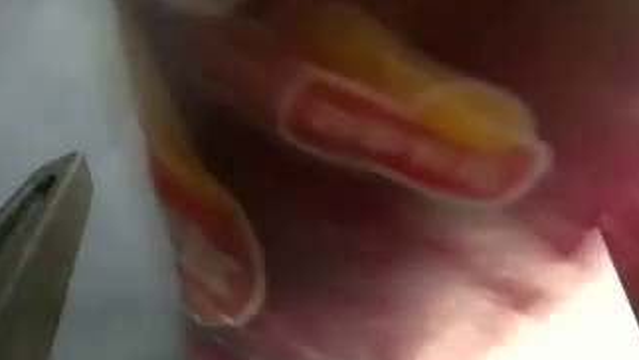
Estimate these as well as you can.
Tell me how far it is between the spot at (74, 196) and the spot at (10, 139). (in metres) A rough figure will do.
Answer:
Estimated: 0.16 metres.
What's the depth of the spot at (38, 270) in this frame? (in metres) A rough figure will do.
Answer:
Looks like 0.10 metres.
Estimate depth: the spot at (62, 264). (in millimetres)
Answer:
It's about 108 millimetres away.
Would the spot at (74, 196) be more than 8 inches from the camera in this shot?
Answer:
No.
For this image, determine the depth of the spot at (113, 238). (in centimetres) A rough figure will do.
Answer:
Close to 23 centimetres.
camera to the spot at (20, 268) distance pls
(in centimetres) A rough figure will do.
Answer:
9 centimetres, roughly.
